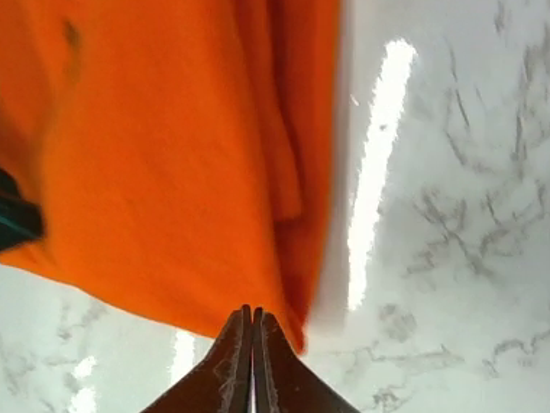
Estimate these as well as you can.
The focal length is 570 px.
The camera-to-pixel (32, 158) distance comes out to 0.230 meters.
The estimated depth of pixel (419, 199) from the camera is 0.168 meters.
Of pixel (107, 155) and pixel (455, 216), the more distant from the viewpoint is pixel (107, 155).
